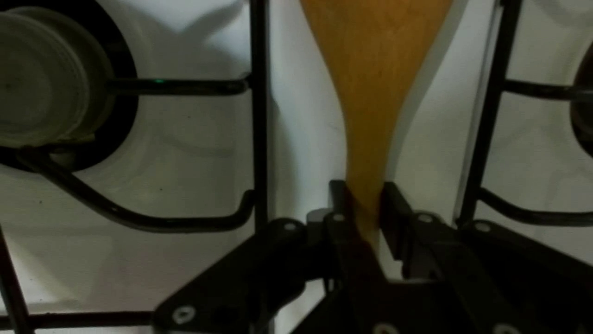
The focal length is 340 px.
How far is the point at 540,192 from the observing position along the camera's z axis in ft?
0.667

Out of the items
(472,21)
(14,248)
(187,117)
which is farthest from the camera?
(14,248)

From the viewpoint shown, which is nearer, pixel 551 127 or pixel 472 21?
pixel 472 21

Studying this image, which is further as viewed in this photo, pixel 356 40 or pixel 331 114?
pixel 331 114

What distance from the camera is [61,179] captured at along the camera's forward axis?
0.437 feet

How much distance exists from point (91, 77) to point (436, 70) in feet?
0.537

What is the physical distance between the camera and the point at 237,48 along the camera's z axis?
0.534ft

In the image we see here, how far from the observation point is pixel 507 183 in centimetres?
19.9

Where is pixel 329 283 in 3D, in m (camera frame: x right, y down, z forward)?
(0.010, 0.039, 0.114)

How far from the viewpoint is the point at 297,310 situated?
7.90 inches

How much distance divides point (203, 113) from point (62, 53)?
6.6 centimetres

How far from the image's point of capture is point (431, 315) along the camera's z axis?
3.31 inches

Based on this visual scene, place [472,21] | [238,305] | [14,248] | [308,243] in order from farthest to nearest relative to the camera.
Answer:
1. [14,248]
2. [472,21]
3. [308,243]
4. [238,305]

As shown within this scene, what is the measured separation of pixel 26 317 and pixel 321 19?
0.619 ft

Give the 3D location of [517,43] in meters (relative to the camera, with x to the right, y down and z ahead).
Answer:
(0.111, -0.063, 0.173)

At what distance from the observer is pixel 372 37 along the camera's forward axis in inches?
4.80

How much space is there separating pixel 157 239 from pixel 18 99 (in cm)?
9.7

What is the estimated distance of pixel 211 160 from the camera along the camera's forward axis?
7.27 inches

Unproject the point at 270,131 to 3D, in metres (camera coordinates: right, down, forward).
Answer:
(-0.014, -0.018, 0.162)

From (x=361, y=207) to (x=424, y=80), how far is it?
66 millimetres

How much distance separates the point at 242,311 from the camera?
8.6 cm

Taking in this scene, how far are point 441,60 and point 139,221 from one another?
15.1 cm

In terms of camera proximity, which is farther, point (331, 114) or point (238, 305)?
point (331, 114)
